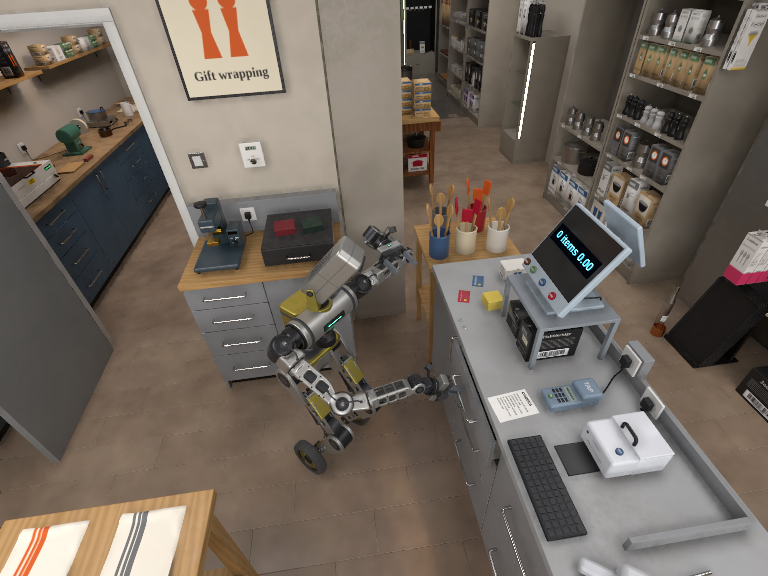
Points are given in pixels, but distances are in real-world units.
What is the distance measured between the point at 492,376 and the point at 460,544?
3.094 ft

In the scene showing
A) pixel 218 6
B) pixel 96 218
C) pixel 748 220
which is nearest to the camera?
pixel 218 6

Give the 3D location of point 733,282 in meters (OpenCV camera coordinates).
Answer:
(2.047, -0.032, 2.365)

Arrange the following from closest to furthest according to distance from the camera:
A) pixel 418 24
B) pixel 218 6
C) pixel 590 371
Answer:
pixel 590 371 < pixel 218 6 < pixel 418 24

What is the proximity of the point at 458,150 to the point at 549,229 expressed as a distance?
91.23 inches

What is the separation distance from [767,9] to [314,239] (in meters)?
2.629

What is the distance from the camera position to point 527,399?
1.451 meters

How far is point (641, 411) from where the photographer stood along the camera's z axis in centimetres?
128.7

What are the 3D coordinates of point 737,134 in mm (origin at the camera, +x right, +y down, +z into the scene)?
(2263, -983, 2586)

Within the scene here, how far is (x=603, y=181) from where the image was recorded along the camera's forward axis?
3.490 meters

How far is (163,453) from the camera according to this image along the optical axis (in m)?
2.335

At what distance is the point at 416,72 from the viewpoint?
9370 millimetres

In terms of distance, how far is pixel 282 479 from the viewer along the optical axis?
2183 millimetres

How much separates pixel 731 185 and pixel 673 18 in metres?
1.189

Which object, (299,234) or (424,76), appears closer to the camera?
(299,234)

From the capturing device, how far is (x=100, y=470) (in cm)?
227.2

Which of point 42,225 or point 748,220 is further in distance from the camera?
point 42,225

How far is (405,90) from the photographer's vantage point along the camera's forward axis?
4.209 m

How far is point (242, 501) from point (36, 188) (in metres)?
2.752

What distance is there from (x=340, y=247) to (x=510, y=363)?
804 millimetres

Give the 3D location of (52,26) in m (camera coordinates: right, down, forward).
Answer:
(-1.475, -1.164, 1.798)

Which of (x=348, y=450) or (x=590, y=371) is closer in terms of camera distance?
(x=590, y=371)

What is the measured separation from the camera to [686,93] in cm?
254.8
